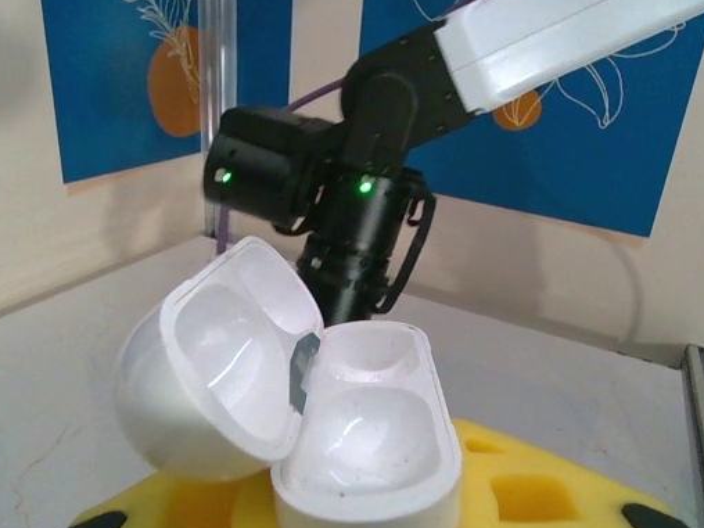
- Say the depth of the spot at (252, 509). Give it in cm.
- Looks like 6.2 cm.
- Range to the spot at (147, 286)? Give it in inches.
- Close to 28.2 in.
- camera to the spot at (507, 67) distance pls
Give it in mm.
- The spot at (507, 67) sits about 281 mm away.
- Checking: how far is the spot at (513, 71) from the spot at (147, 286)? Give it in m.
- Close to 0.574 m.
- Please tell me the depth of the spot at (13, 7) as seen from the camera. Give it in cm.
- Roughly 57.2 cm.
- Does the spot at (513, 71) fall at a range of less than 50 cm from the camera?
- Yes.
